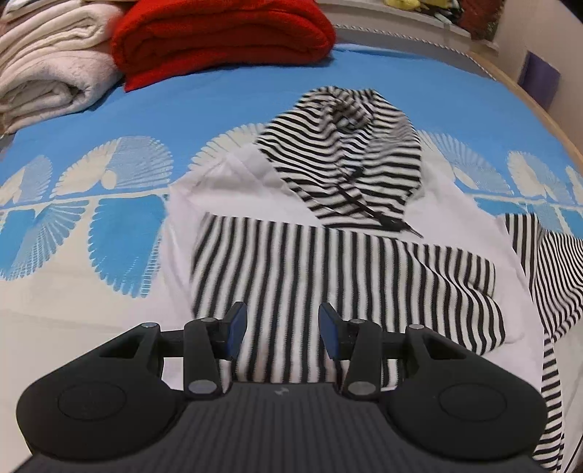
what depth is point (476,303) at 25.1 centimetres
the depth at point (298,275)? 28.3 centimetres
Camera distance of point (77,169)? 39.7 centimetres
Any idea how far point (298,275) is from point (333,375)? 10.9 centimetres
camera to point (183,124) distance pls 44.7 centimetres
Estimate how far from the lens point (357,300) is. 26.9 centimetres
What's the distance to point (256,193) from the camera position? 33.6 centimetres
